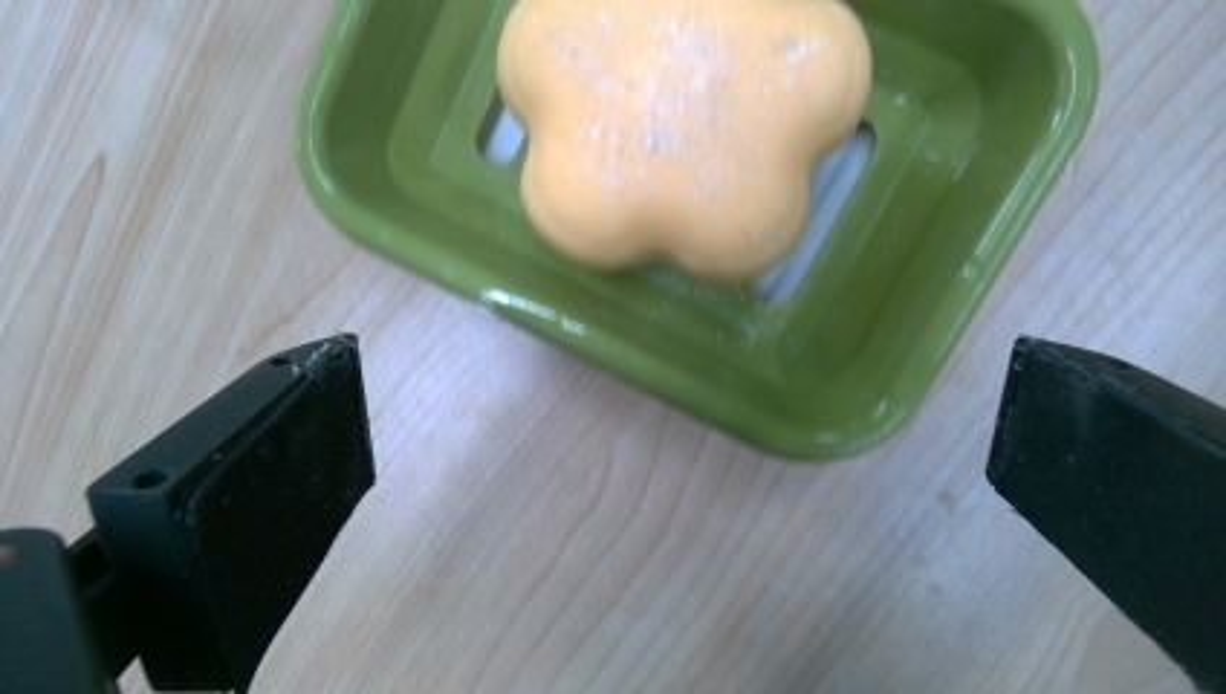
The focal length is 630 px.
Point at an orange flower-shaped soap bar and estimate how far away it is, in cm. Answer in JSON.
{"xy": [683, 99], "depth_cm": 9.7}
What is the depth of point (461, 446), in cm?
15.8
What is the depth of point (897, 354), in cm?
11.3
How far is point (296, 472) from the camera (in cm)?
7.3
